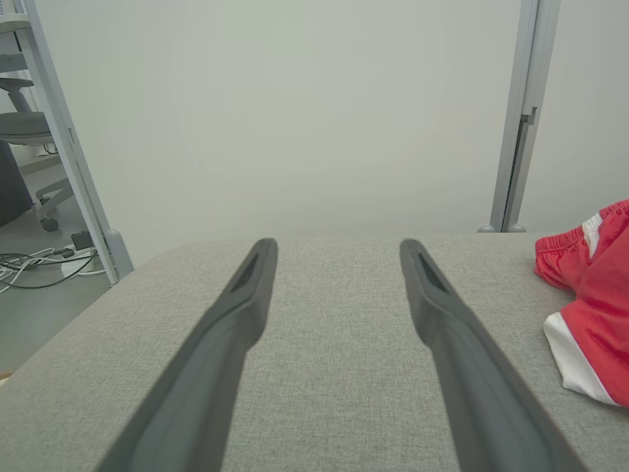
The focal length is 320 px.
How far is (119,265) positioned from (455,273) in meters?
0.96

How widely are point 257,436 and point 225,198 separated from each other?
0.66m

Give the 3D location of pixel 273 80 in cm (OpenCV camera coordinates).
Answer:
(-8.5, -32.2, 66.6)

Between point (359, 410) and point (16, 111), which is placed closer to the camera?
point (359, 410)

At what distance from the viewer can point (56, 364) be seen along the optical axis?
1.048 feet

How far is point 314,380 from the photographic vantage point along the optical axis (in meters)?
0.25

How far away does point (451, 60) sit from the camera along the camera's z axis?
587 mm

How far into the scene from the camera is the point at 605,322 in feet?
0.68

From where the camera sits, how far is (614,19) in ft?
1.64

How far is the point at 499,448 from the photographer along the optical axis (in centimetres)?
4.9

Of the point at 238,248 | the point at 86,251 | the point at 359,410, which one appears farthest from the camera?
the point at 86,251

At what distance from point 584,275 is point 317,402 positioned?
0.784ft

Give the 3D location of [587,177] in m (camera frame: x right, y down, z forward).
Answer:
(0.597, -0.128, 0.635)

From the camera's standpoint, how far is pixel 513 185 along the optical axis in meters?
0.68

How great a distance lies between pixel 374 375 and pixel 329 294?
11.5 centimetres

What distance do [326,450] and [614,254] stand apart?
25.4cm

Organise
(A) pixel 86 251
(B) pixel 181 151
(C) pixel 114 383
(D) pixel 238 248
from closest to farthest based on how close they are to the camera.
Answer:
(C) pixel 114 383, (D) pixel 238 248, (B) pixel 181 151, (A) pixel 86 251

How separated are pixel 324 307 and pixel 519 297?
19.3 cm

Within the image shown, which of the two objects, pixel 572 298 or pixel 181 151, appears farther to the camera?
pixel 181 151

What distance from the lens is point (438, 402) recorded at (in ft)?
0.72

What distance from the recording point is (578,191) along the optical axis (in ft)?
2.14

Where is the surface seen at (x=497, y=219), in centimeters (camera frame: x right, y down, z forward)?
(43.2, -3.9, 71.9)

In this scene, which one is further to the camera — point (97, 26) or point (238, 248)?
point (97, 26)
